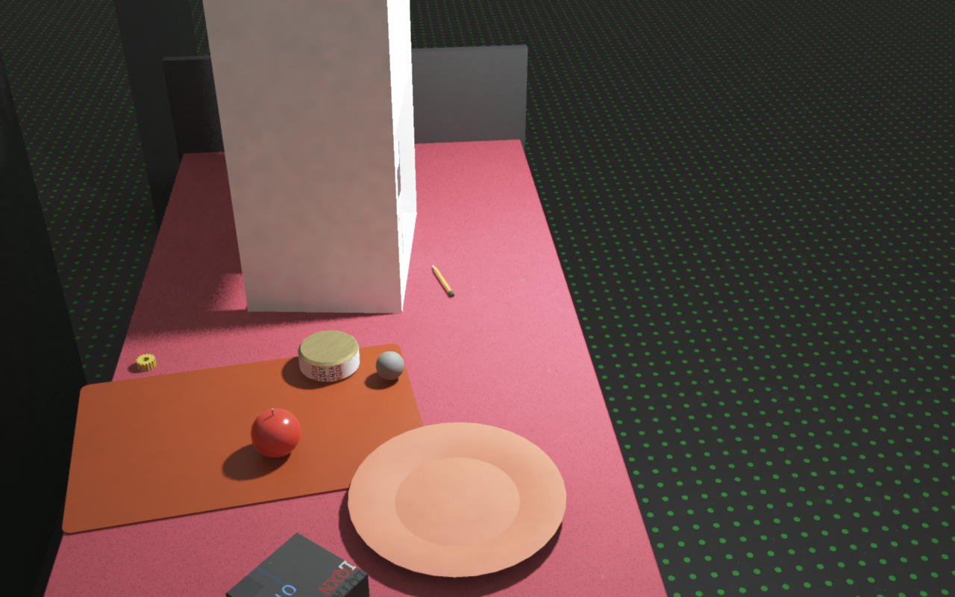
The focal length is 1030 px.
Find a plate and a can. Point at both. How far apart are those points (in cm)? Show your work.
Plate: at (456, 499), depth ≈ 124.5 cm
Can: at (328, 356), depth ≈ 143.5 cm
Difference across the image ≈ 24.4 cm
Depth difference = 143.5 - 124.5 = 19.0 cm
Total distance = sqrt(difference across the image^2 + depth difference^2) = sqrt(24.4^2 + 19.0^2) = 30.9 cm
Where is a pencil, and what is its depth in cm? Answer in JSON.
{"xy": [443, 282], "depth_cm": 165.2}
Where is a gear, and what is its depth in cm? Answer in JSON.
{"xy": [146, 363], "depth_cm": 146.3}
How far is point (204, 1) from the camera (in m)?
1.332
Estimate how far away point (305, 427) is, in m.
1.361
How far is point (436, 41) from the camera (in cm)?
452.5
